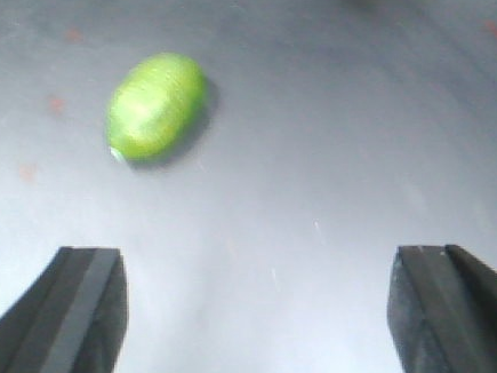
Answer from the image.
Q: what length is the small green fruit near (x=158, y=104)
(Unit: centimeters) Answer in a sentence.
A: My estimate is 8.2 centimeters.
Q: Would the small green fruit near (x=158, y=104) make it through a 7 centimeters-wide passage?
A: Yep.
